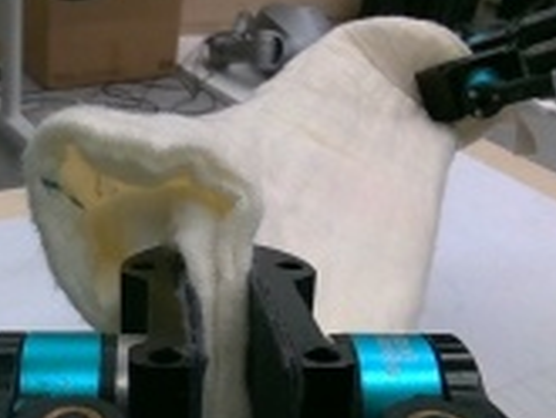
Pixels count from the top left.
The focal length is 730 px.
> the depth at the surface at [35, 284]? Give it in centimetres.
About 42.1 cm
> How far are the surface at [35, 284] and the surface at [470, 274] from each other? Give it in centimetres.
About 29.3 cm
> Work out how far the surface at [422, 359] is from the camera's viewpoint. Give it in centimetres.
About 8.8 cm
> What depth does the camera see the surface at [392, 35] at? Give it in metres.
About 0.339 m
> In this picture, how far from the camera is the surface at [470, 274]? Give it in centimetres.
About 52.9 cm
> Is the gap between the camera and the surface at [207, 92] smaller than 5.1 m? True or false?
True
